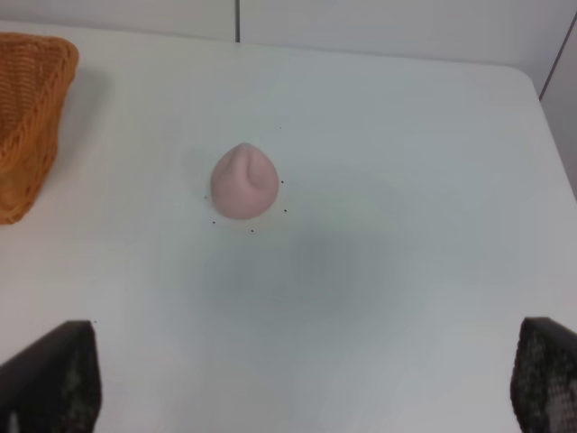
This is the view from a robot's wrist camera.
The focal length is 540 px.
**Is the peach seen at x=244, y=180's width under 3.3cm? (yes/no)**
no

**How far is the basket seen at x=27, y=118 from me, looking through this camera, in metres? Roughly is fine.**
0.45m

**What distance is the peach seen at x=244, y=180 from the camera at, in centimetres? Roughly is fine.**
47cm

